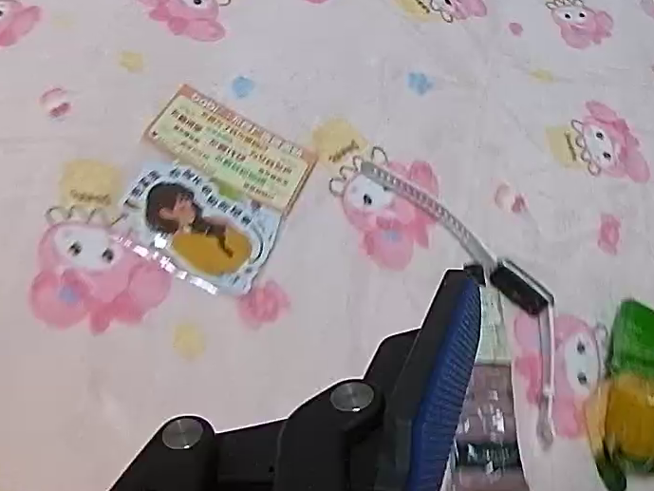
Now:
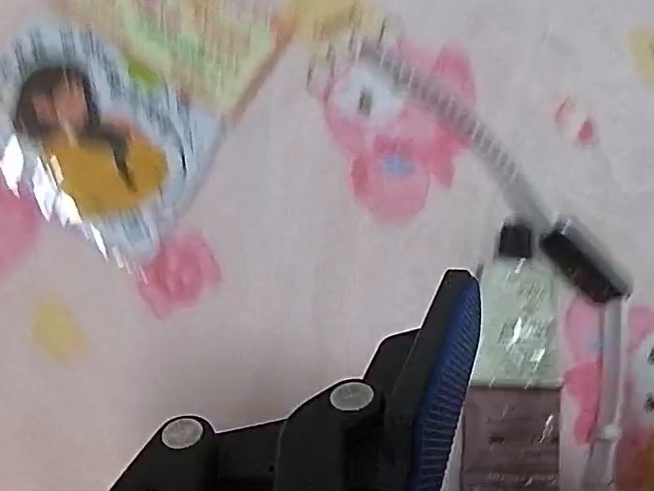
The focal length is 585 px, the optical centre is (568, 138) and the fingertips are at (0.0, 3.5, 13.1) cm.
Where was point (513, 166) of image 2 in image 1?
[467, 231]
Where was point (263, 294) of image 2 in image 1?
[318, 314]
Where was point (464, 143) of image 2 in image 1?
[433, 219]
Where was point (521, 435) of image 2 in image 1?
[484, 394]
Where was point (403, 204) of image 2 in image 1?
[398, 258]
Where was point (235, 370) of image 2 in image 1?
[303, 357]
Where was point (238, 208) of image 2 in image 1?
[296, 265]
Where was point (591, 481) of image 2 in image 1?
[542, 431]
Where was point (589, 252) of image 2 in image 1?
[525, 280]
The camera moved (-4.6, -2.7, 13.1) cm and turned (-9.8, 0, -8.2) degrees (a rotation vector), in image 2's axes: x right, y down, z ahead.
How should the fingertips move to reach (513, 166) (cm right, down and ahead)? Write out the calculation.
Match in image 1: (467, 231)
Lens distortion: small
Without the rotation = (467, 231) rotated by (9.8, 0, 8.2) degrees = (463, 115)
Shift in y = 115 − 166 = -51 px
Pixels from centre = 115 − 138 = -23 px
Depth = (focal length × move down − pixels from centre × move ahead) / shift = (585 × (-2.7) − (-23) × 13.1) / (-51) = (-1579.5 − (-301.3)) / (-51) = -1278.2 / (-51) = 25.1 cm
Right of the camera = (x − centre x) × depth / focal length = (513 − 568) × 25.1 / 585 = -2.4 cm
Down from the camera = (y − centre y) × depth / focal length = (166 − 138) × 25.1 / 585 = 1.2 cm
Offset = (right, down, depth) − fingertips = (-2.4, 1.2, 25.1) − (0.0, 3.5, 13.1) = (-2.4, -2.3, 12.0) cm
Between the fingers? no
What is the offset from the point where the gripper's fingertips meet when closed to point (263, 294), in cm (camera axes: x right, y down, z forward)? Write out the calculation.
Match in image 1: (318, 314)
Lens distortion: large, but it has little effect on this depth
Without the rotation = (318, 314) rotated by (9.8, 0, 8.2) degrees = (311, 174)
Shift in y = 174 − 294 = -120 px
Pixels from centre = 174 − 138 = 36 px
Depth = (focal length × move down − pixels from centre × move ahead) / shift = (585 × (-2.7) − 36 × 13.1) / (-120) = (-1579.5 − 471.6) / (-120) = -2051.1 / (-120) = 17.1 cm
Right of the camera ≈ -10.2 cm
Down from the camera ≈ 5.2 cm
Offset = (right, down, depth) − fingertips = (-10.2, 5.2, 17.1) − (0.0, 3.5, 13.1) = (-10.2, 1.7, 4.0) cm
Between the fingers? no
